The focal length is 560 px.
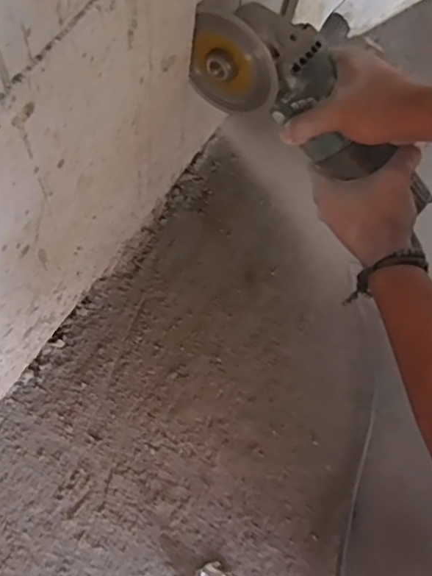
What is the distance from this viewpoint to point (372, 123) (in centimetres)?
46.6

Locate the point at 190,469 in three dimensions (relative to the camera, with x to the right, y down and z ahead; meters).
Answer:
(-0.031, 0.181, 0.576)

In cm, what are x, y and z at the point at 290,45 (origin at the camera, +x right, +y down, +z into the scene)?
(5.6, -19.9, 46.7)

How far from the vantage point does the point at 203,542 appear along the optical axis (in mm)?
555

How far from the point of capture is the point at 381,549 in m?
0.57

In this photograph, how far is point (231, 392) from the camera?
0.61m

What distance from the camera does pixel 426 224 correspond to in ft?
2.34

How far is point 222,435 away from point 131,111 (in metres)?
0.34

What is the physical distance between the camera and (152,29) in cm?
38.5

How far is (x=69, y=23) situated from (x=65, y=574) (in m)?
0.48

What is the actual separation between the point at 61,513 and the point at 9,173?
1.201 feet

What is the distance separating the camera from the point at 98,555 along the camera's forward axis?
0.54m

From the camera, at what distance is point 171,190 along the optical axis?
67.3cm

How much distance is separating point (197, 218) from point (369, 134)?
9.70 inches

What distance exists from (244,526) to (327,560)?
8.0cm

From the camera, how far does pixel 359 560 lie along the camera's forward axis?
565 millimetres

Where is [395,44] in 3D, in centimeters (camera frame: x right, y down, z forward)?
(23.4, -33.3, 80.1)
